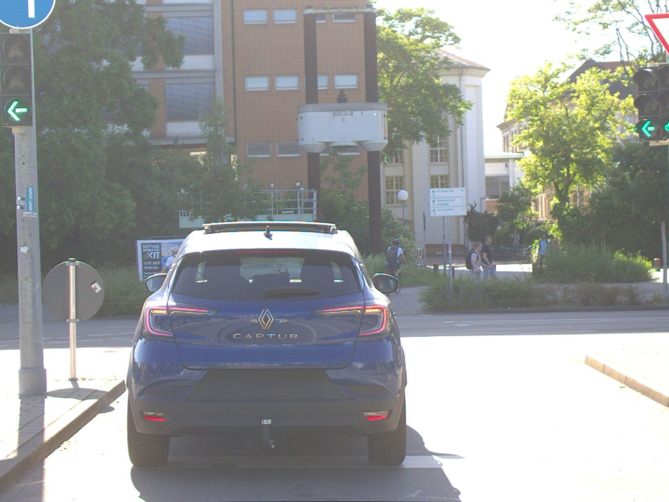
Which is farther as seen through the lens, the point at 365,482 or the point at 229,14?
the point at 229,14

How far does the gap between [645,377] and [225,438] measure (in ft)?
22.0

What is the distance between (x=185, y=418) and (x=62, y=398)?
13.6 feet

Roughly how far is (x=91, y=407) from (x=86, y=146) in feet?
132

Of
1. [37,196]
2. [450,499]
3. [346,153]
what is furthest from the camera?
[346,153]

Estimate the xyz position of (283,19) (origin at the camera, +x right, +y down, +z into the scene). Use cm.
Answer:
(-277, -1254, 7821)

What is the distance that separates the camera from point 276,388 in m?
8.50

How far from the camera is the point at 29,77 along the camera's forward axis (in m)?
50.4

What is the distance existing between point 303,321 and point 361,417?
665 millimetres

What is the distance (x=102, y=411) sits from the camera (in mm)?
11850

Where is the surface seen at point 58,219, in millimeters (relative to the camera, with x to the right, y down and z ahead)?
(-9978, -1131, 51759)

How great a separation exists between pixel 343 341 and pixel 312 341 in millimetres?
184

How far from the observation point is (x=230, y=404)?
8479 mm

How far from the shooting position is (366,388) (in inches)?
335

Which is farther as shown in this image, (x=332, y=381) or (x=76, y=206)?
(x=76, y=206)

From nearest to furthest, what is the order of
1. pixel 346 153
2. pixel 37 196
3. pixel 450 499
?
pixel 450 499 → pixel 37 196 → pixel 346 153

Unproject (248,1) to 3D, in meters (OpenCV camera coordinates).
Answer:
(-4.72, -13.55, 78.21)

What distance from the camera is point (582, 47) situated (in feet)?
236

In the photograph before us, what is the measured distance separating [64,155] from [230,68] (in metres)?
28.2

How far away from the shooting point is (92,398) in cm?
1236

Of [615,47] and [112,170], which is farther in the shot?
[615,47]

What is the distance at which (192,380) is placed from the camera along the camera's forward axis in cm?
846

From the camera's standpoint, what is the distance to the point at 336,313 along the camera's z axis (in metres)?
8.52
